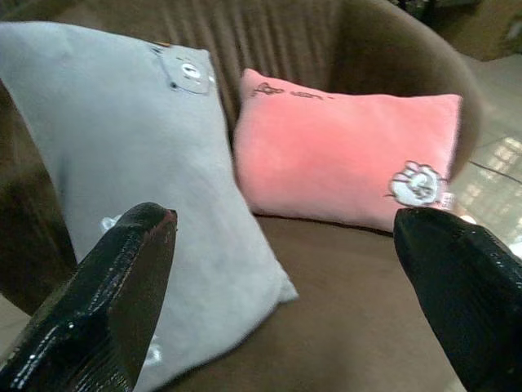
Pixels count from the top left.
- object width the pillow at (341, 158): 0.215 m
- the pillow at (341, 158) estimated length: 0.342 m
